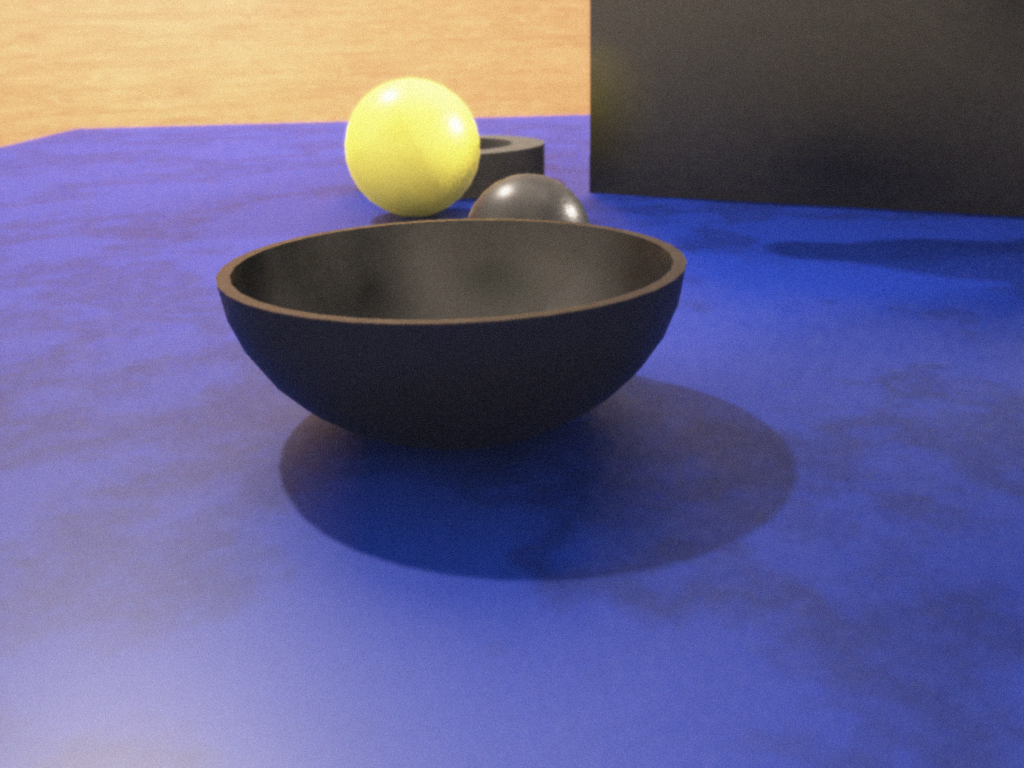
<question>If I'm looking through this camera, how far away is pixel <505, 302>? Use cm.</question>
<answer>27.5 centimeters</answer>
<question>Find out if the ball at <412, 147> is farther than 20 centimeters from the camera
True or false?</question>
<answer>true</answer>
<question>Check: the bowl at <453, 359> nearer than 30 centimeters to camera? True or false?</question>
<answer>true</answer>
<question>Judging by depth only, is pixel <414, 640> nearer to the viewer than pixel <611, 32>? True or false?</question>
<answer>true</answer>
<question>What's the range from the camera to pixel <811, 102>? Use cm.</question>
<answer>49.1 centimeters</answer>
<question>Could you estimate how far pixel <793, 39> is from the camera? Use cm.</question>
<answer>48.6 centimeters</answer>
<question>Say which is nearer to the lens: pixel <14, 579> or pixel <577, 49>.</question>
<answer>pixel <14, 579></answer>
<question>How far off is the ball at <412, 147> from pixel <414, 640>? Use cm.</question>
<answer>34.4 centimeters</answer>
